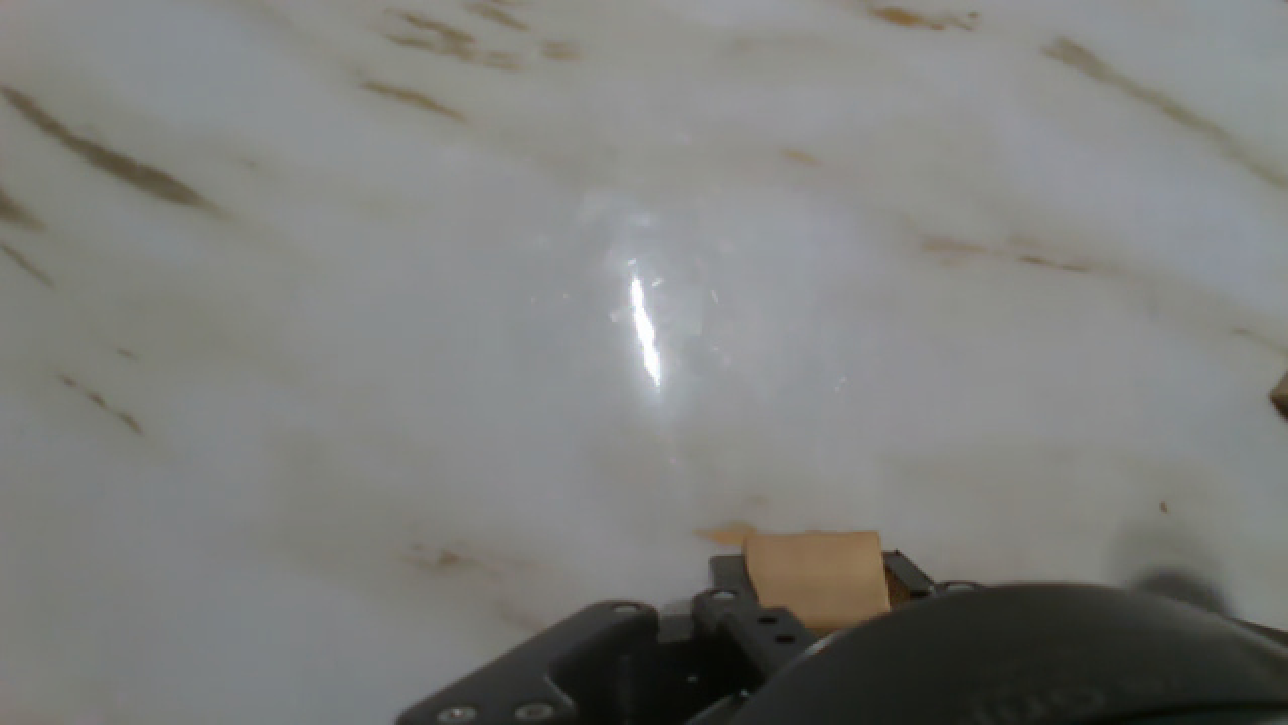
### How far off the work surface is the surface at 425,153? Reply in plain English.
Relative to the work surface, the height of the surface at 425,153 is 0.0 in.

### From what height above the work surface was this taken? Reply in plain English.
The lens's height over the work surface is 9.2 in.

